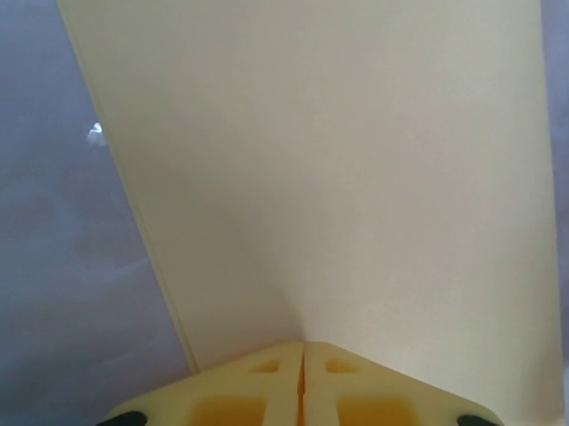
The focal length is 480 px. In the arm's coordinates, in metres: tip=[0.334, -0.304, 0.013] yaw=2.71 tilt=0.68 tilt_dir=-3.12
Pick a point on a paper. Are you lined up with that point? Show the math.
Paper: pixel (331, 139)
Going straight down, the gripper lands at: (303, 364)
Offset right in the picture ≈ 0.005 m
Offset up in the picture ≈ 0.044 m
Picture right, in the arm's axes = (cos(yaw), sin(yaw)) = (cos(2.71), sin(2.71)) = (-0.908, 0.418)
Picture up, in the arm's axes = (-sin(yaw), cos(yaw)) = (-0.418, -0.908)
Move = offset right * picture right + offset up * picture up = 0.005 * (-0.908, 0.418) + 0.044 * (-0.418, -0.908) = (-0.023, -0.038) m
Target = tip + move = (0.334, -0.304) + (-0.023, -0.038) = (0.311, -0.342) m
Length of the move = sqrt((-0.023)^2 + (-0.038)^2) = 0.044 m
Lined up (within 0.02 m)? 0.044 >= 0.02, so no
